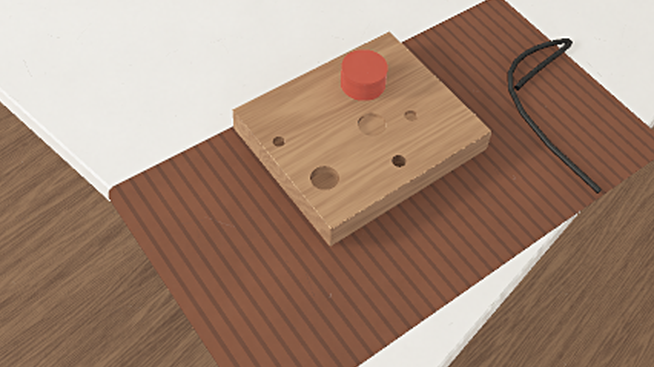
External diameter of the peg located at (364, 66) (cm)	4.4
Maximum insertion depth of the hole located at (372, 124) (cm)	0.5
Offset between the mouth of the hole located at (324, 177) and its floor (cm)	1.1
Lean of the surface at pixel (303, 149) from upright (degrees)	90
